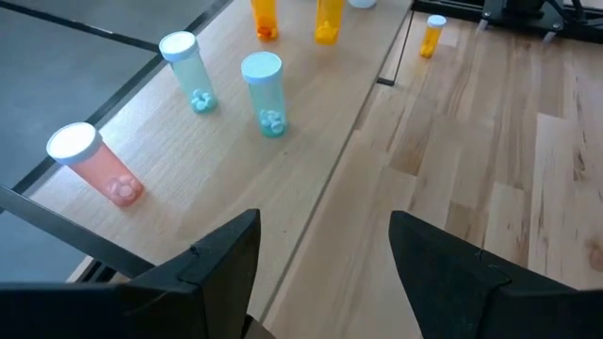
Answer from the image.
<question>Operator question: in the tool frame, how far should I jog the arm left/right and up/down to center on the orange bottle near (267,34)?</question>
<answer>4.8 cm to the left and 8.2 cm up</answer>
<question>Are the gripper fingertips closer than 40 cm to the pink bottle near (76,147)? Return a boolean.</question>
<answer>true</answer>
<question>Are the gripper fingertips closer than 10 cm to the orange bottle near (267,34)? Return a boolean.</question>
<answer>false</answer>
